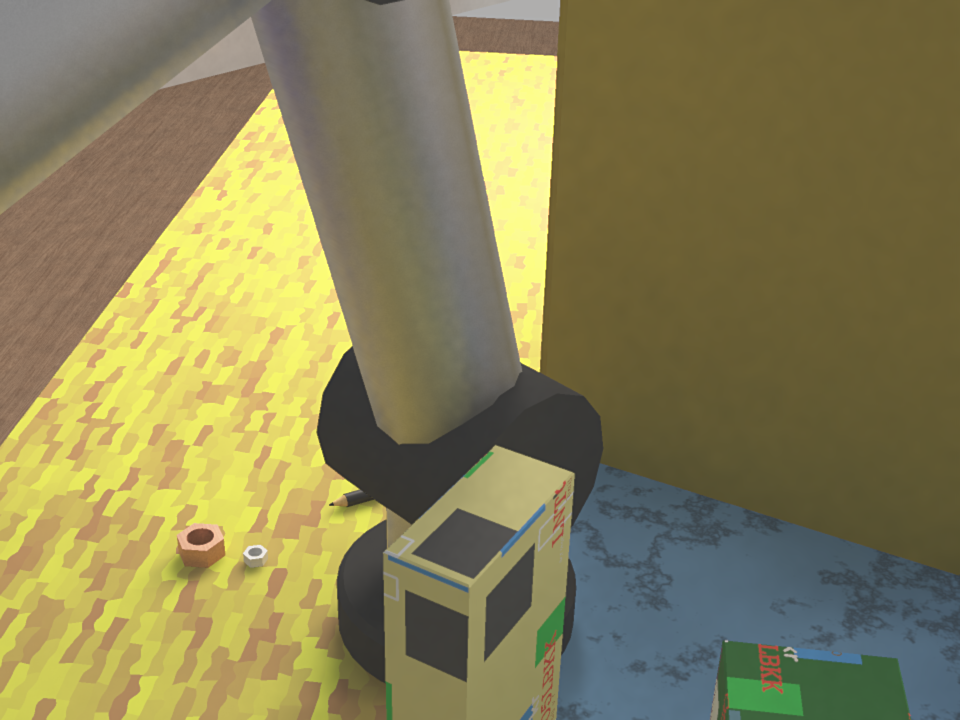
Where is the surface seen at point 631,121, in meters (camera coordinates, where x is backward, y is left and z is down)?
(-0.754, -0.090, -0.142)

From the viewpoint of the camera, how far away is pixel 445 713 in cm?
51.8

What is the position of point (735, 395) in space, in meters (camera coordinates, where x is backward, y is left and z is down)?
(-0.804, -0.162, 0.022)

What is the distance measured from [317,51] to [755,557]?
0.458 m

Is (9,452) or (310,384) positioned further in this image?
(310,384)

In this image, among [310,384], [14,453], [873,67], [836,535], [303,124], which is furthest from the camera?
[310,384]

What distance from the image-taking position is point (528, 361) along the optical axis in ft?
3.273

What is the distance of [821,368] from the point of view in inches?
30.18

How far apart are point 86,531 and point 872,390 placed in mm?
494

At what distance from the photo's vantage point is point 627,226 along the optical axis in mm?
787

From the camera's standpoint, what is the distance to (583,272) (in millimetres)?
817

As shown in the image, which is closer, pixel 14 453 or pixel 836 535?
pixel 836 535

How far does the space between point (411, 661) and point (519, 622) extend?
5.0 centimetres

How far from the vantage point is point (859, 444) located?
77.7 cm

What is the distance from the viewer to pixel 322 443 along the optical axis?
682 millimetres

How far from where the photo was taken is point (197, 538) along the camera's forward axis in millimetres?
789

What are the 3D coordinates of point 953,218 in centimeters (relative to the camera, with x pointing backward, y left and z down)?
(-68.9, -25.7, -7.7)

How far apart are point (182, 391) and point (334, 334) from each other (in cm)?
13.9

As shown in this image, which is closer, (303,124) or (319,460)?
(303,124)

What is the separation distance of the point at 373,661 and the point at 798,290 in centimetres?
32.6

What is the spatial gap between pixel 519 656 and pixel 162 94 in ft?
13.352

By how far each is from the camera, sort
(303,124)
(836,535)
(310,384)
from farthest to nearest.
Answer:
1. (310,384)
2. (836,535)
3. (303,124)

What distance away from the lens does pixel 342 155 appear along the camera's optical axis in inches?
20.32
